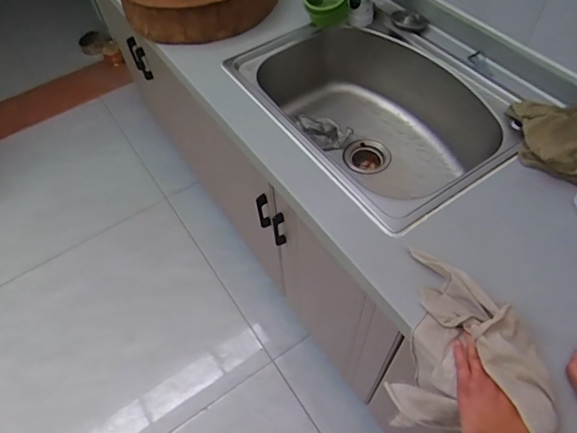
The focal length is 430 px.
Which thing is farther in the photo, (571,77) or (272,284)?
(272,284)

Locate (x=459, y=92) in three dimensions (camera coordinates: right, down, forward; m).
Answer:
(0.371, -0.270, 0.926)

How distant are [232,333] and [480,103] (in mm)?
996

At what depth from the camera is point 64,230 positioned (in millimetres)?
1692

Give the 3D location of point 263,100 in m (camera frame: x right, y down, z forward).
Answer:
(-0.049, -0.231, 0.846)

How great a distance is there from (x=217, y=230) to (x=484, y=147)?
91.9 centimetres

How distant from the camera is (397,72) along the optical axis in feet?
3.38

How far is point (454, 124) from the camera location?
3.281 feet

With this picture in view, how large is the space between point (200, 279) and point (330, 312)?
2.017 ft

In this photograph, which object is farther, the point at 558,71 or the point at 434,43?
the point at 434,43

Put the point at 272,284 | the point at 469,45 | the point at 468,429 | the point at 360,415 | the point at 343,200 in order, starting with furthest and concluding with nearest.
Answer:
the point at 272,284, the point at 360,415, the point at 469,45, the point at 343,200, the point at 468,429

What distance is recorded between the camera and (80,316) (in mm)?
1459

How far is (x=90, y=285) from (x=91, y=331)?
16.9cm

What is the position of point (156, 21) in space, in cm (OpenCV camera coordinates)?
(-29.4, -43.3, 94.6)

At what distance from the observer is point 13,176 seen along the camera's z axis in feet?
5.79

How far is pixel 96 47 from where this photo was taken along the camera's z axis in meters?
2.27

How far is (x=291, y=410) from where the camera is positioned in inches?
48.39

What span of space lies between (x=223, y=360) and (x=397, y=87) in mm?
970

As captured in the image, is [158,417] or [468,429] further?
[158,417]

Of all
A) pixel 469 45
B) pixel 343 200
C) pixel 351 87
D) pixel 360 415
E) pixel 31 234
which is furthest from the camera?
pixel 31 234

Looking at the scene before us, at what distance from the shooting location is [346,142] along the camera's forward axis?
1.01m

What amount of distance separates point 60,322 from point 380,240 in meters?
1.25

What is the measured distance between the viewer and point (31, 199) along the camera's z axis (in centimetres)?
173.3
